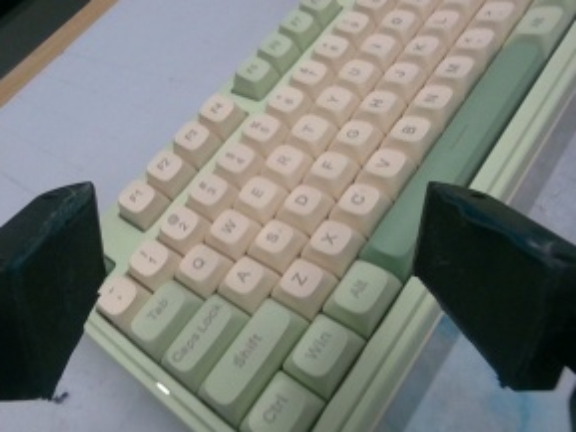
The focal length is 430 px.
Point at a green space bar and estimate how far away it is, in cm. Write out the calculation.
Pixel: (459, 152)
Opposite edges: (438, 142), (478, 168)
Span in the image = sqrt((478 - 438)^2 + (168 - 142)^2) = 48 px
Actual span ≈ 1.7 cm
Depth = focal length * actual span / span in the image = 430 * 1.7 / 48 = 15.2 cm
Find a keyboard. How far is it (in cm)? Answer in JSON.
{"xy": [264, 315], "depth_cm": 14.7}
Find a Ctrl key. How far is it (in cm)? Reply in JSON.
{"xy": [286, 411], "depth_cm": 12.8}
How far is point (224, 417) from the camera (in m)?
0.138
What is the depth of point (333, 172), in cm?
16.9
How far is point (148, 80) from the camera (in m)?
0.312
